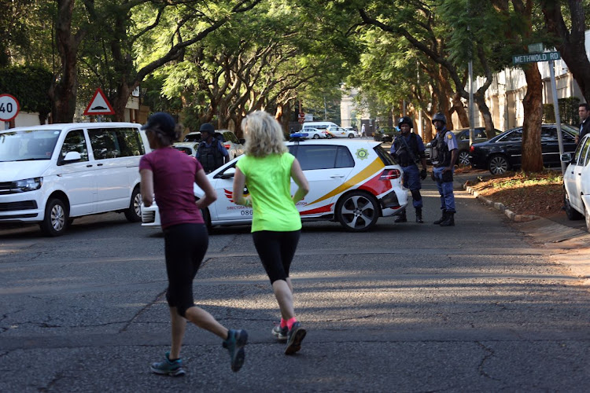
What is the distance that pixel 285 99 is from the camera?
7050 centimetres

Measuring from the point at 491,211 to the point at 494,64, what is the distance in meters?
6.42

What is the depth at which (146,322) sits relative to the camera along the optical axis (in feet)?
22.7

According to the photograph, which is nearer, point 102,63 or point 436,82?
point 102,63

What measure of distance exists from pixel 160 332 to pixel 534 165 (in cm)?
1839

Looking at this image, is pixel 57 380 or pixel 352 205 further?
pixel 352 205

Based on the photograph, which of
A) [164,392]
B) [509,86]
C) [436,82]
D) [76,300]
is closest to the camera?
[164,392]

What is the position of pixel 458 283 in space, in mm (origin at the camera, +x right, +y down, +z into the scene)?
(1703, 907, 8609)

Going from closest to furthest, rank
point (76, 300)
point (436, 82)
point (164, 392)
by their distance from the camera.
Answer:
point (164, 392), point (76, 300), point (436, 82)

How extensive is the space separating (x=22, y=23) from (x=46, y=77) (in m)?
4.09

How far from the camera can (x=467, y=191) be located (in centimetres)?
2273

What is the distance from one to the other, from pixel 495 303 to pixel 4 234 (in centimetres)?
1044

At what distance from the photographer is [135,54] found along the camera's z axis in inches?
1630

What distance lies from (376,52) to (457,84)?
46.5 ft

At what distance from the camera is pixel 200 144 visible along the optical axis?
15.2 metres

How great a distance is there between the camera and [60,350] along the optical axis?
19.9 ft

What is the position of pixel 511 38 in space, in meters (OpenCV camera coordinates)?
(5.27, -3.83, 20.06)

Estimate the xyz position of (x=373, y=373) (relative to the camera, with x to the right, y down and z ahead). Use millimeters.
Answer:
(501, 1134, 5277)

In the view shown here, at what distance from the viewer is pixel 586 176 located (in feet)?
37.5

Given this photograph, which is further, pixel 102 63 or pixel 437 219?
pixel 102 63

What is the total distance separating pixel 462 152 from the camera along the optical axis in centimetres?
3178

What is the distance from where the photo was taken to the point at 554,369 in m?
5.31

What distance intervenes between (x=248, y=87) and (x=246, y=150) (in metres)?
40.8
